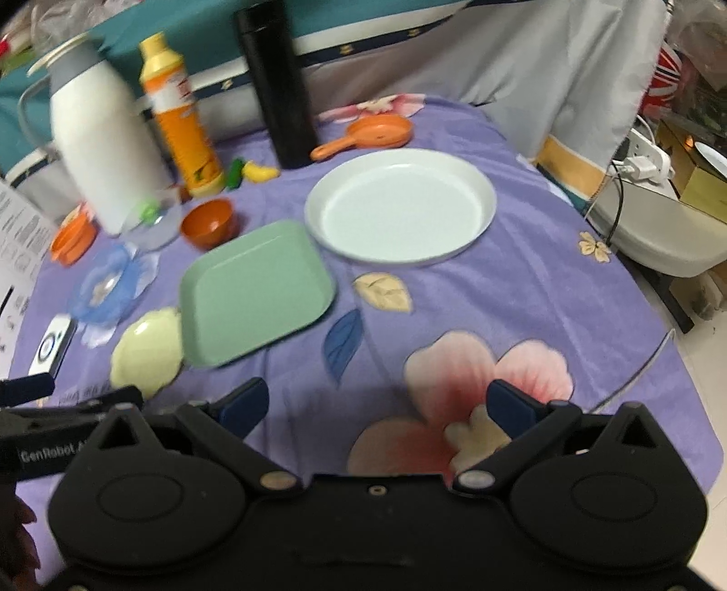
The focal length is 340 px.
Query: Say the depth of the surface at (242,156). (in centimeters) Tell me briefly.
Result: The surface at (242,156) appears at a camera distance of 46.2 cm.
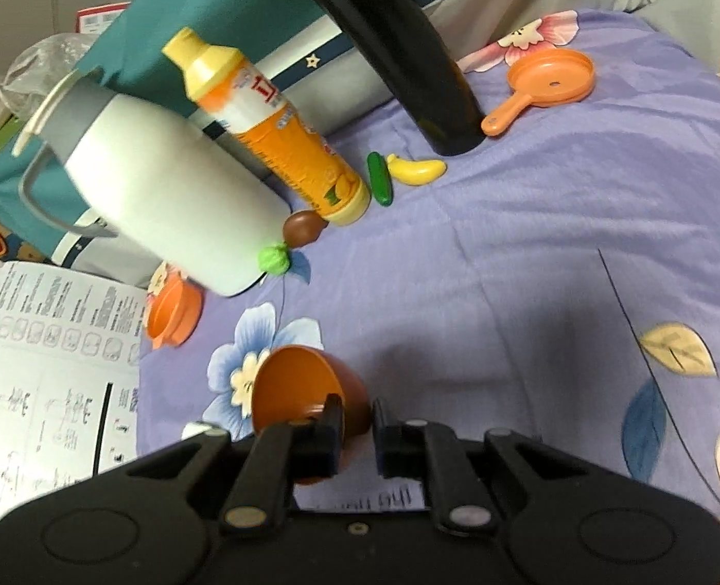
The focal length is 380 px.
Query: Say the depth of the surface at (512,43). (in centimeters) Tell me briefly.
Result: The surface at (512,43) appears at a camera distance of 33.9 cm.
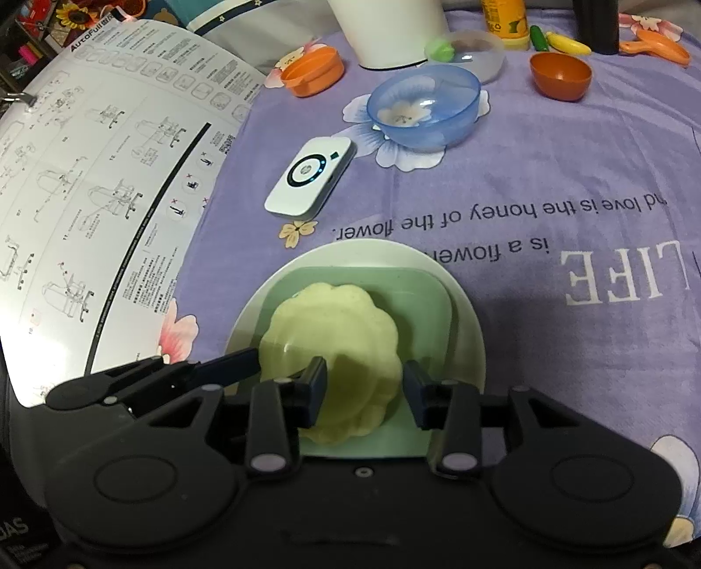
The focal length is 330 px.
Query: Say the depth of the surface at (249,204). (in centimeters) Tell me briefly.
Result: The surface at (249,204) appears at a camera distance of 33.9 cm.
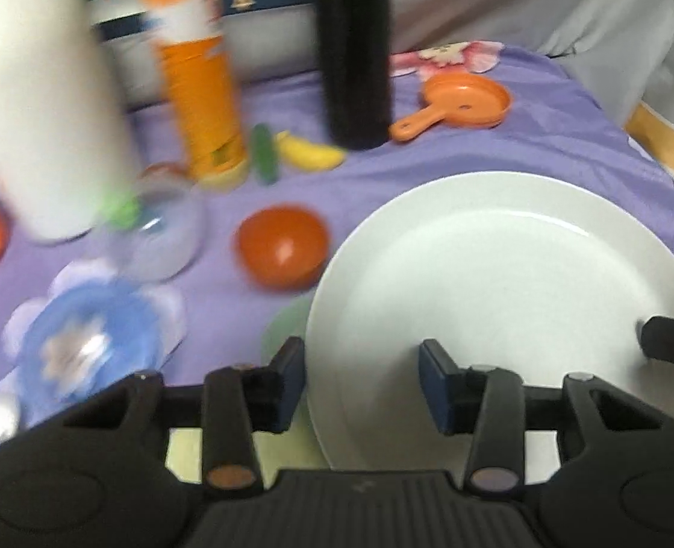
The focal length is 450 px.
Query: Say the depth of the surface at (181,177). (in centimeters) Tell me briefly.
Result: The surface at (181,177) appears at a camera distance of 33.0 cm.
